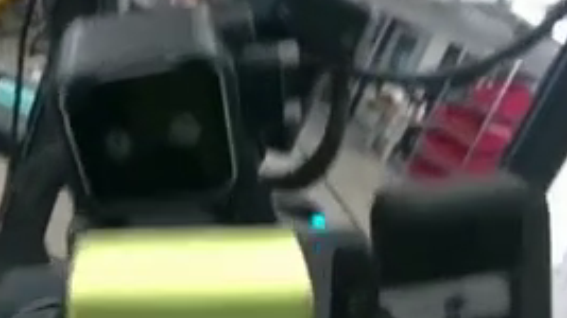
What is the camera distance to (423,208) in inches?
7.24

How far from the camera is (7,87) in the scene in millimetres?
970

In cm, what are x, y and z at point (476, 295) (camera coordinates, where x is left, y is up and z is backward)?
(-4.8, -3.6, -18.6)

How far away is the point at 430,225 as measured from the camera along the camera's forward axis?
0.184 meters

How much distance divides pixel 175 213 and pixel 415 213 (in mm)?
61

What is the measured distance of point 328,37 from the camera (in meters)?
0.247

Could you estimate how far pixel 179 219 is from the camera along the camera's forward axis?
178 mm

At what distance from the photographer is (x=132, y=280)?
0.079 meters

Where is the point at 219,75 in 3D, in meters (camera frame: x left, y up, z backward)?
(0.016, 0.020, -0.170)

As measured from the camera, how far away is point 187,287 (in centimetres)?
7.9

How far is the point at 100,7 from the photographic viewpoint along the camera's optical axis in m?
0.483

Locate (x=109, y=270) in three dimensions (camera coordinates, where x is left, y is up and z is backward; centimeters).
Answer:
(2.1, -1.3, -8.0)

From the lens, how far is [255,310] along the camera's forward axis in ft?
0.264

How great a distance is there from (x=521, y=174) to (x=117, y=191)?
0.453 metres
